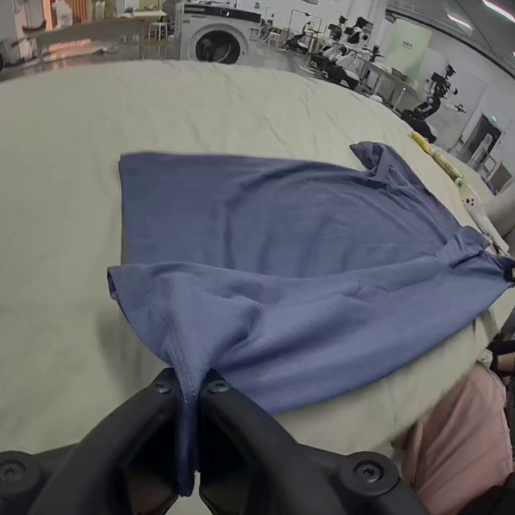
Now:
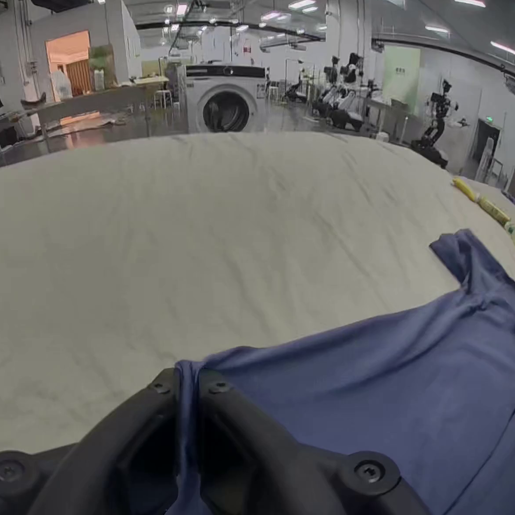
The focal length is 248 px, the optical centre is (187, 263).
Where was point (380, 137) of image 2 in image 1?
[372, 98]
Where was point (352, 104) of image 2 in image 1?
[352, 64]
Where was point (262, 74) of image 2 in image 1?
[257, 19]
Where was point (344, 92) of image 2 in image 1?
[345, 50]
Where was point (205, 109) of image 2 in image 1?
[198, 43]
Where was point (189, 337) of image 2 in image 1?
[162, 152]
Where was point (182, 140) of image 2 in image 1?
[170, 64]
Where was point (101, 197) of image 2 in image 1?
[107, 94]
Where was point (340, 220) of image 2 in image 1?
[277, 121]
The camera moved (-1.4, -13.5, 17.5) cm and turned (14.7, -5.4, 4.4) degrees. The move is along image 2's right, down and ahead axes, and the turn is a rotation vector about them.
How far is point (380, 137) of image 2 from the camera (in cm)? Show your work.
In image 1: (372, 98)
Lens distortion: too large to triangulate
Depth: about 307.7 cm
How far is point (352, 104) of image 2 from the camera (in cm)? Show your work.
In image 1: (352, 64)
Lens distortion: too large to triangulate
Depth: about 344.7 cm
